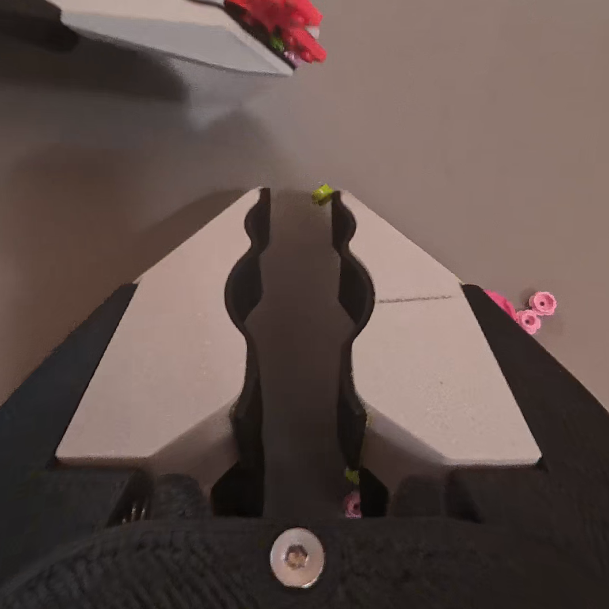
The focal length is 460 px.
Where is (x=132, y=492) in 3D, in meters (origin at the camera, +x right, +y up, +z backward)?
(-0.023, -0.024, -0.066)

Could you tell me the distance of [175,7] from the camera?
0.11 metres

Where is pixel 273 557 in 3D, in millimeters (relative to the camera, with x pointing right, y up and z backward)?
(-3, -27, -56)

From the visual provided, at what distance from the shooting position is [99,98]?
185 millimetres

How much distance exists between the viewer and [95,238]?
0.560 feet

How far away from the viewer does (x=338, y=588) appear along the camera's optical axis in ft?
0.17

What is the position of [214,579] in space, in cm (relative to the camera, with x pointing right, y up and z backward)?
(-0.9, -2.8, -5.4)

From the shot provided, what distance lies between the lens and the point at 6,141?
0.18 meters

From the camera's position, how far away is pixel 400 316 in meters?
0.09

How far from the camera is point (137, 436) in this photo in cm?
7.0

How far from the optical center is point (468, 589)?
0.05 meters

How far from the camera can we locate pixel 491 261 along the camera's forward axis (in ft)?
0.51
